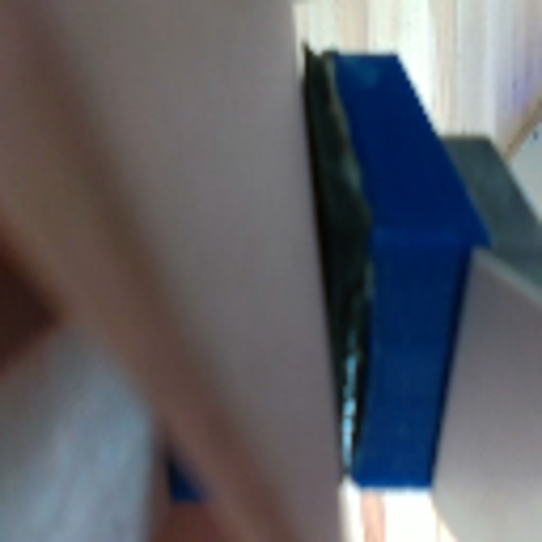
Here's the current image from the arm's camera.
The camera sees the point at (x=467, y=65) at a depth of 59.9 cm.
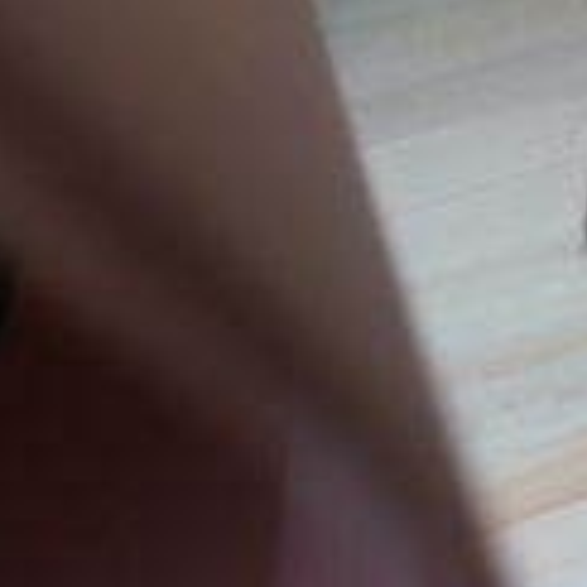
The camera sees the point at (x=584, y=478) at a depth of 24.4 cm.
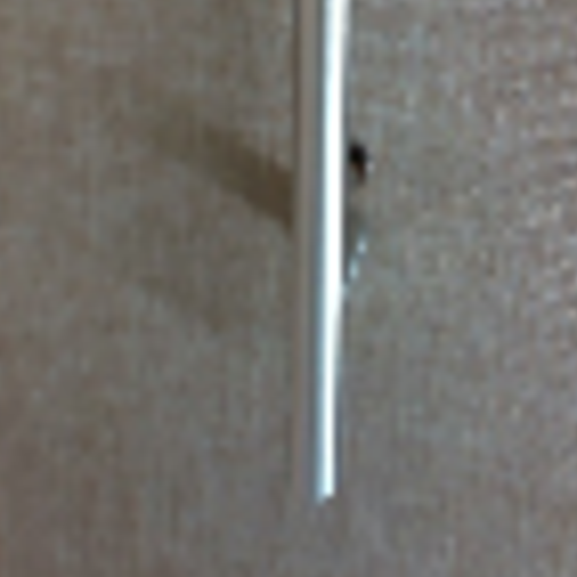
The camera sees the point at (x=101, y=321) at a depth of 25.3 cm.
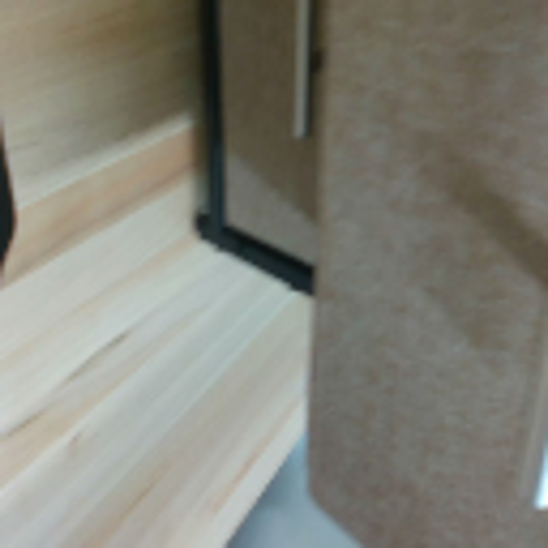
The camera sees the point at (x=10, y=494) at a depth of 39.1 cm.
